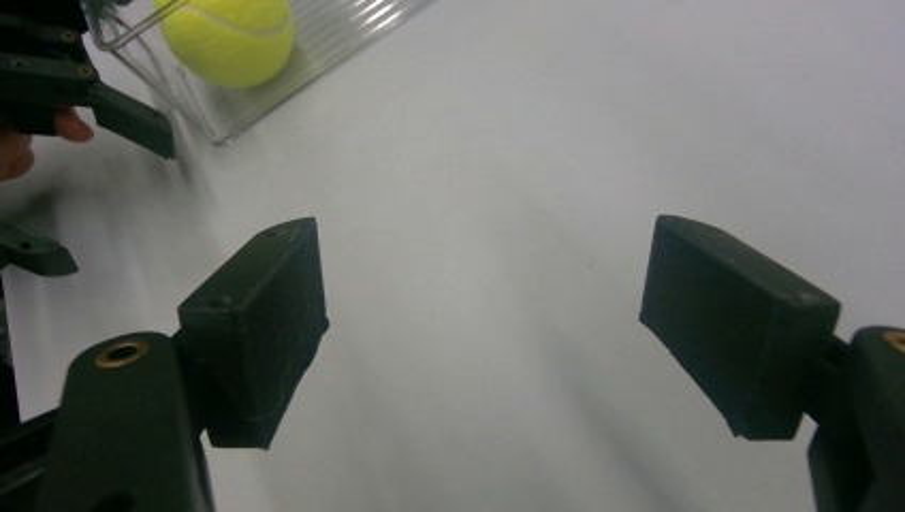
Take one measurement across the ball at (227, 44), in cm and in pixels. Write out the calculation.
Real size ≈ 6.2 cm
Edge pixels: (167, 44), (293, 44)
Apparent size = 293 - 167 = 126 px
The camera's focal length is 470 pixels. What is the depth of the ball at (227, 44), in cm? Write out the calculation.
Distance = focal length × real size / apparent size = 470 × 6.2 / 126 = 23.1 cm
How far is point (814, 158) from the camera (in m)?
0.17
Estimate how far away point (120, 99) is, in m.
0.22
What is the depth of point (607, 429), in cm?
15.4
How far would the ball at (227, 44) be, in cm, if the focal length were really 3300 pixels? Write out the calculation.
Distance = focal length × real size / apparent size = 3300 × 6.2 / 126 = 162.4 cm
